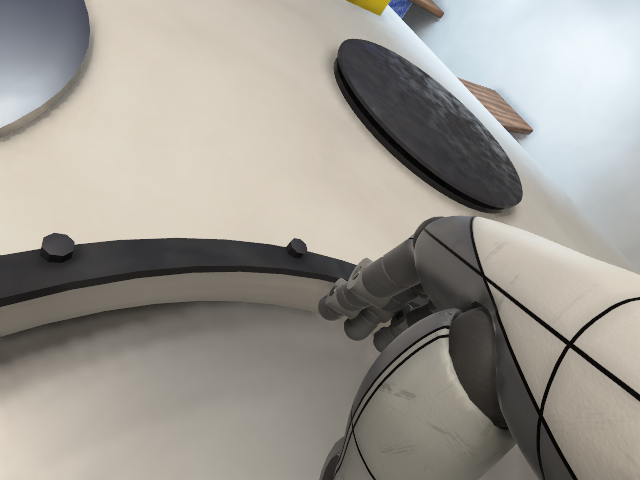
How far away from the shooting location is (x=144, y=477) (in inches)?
9.89

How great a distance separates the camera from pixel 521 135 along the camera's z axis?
7.819 ft

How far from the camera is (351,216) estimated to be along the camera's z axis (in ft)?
1.93

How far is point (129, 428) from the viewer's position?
0.862 feet

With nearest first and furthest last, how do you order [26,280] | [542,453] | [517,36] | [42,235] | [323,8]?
[542,453], [26,280], [42,235], [323,8], [517,36]

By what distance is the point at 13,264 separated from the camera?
0.693ft

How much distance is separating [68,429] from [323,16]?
1163 mm

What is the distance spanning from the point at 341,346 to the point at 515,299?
1.113 feet

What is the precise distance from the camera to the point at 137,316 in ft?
1.00

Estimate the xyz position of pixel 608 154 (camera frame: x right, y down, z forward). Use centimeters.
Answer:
(150.7, -44.7, 211.7)

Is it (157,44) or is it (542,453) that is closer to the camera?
(542,453)

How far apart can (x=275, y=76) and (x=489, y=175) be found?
0.53m

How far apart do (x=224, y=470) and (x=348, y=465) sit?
0.729 ft

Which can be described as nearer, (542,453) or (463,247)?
(542,453)

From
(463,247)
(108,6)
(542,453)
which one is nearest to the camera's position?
(542,453)

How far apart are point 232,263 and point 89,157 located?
0.722ft

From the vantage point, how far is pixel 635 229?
2.09 m

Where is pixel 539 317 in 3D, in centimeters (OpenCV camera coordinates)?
(3.7, 1.3, 6.9)

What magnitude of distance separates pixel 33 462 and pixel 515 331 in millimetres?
273

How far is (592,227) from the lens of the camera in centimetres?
133.6

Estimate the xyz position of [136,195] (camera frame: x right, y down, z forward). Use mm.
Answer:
(-181, -44, 399)

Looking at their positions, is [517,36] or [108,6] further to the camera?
[517,36]

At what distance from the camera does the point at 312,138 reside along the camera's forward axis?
0.67 metres
